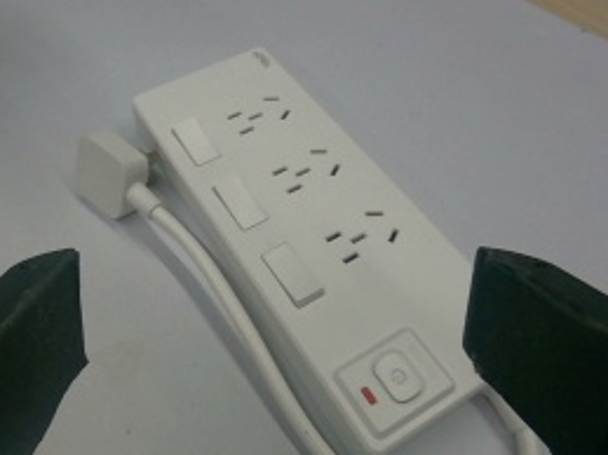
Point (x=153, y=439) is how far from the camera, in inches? 7.7
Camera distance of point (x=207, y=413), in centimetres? 20.5
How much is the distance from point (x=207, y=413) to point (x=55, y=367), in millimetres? 137
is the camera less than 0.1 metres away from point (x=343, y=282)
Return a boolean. False
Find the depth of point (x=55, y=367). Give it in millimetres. 79
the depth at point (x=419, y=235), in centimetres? 23.6
